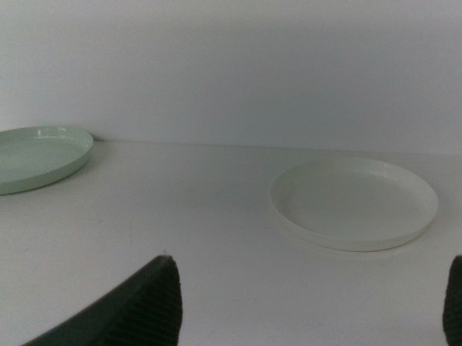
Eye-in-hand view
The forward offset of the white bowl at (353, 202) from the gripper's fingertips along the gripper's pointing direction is 361 mm.
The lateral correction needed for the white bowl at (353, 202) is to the right.
